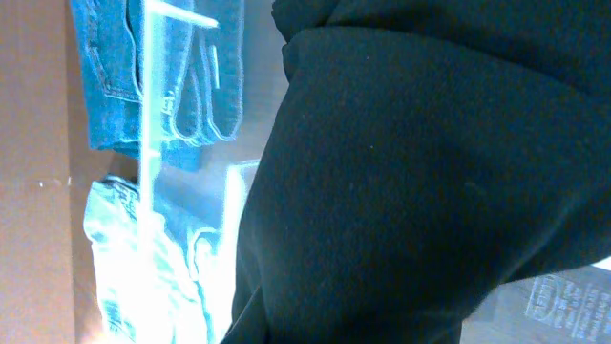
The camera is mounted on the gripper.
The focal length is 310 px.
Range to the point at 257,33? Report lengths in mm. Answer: 270 millimeters
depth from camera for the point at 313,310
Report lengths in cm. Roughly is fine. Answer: 7 centimeters
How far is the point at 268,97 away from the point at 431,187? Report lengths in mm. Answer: 219 millimeters
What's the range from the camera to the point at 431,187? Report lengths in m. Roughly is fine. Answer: 0.07 meters
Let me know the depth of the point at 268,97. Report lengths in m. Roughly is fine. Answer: 0.27 meters
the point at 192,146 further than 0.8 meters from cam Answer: no
